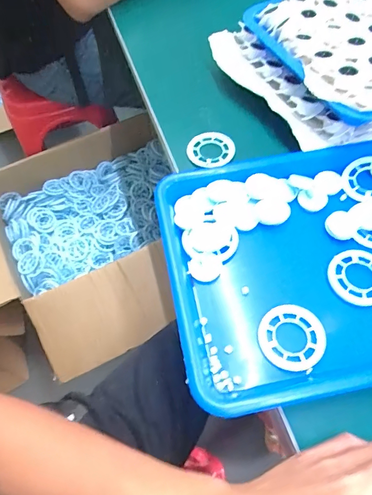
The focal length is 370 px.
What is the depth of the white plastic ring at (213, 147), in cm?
46.5
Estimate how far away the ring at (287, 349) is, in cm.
33.6
